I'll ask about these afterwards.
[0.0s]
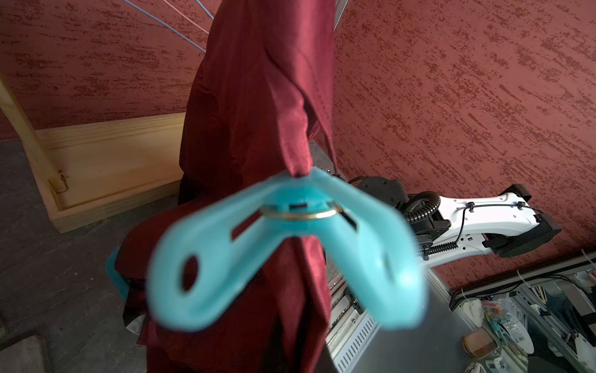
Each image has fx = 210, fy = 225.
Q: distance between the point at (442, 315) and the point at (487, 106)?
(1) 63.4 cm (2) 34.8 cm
1
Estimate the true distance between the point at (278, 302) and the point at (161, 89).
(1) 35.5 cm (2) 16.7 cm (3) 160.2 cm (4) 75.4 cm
4
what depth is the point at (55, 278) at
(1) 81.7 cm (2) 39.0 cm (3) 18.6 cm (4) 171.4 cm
2
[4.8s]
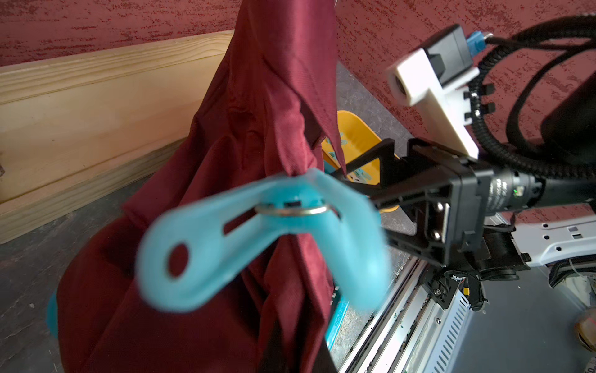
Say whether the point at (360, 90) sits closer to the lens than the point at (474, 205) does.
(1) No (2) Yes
1
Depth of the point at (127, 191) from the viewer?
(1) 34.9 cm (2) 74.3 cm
1
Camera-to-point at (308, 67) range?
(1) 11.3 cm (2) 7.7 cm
2
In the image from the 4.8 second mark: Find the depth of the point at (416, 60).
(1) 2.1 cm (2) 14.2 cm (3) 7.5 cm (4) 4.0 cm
2
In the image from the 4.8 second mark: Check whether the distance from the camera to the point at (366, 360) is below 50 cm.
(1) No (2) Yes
2
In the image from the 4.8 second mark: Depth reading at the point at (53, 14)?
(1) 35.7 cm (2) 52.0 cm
1
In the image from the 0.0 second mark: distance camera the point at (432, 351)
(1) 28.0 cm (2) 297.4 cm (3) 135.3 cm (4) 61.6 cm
4
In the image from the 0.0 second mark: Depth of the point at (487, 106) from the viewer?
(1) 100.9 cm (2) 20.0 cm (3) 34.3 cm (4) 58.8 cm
4
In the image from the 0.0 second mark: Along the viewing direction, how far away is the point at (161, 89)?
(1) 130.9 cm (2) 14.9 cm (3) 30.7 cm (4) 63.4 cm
4
